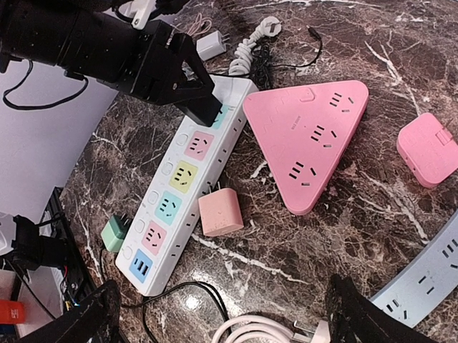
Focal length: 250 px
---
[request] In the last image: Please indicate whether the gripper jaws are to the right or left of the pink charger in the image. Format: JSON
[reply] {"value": "left"}
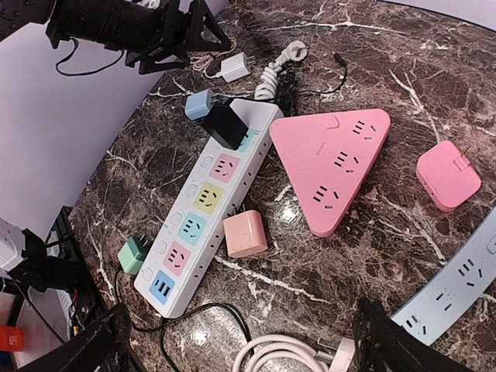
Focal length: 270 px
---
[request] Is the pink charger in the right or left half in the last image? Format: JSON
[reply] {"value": "right"}
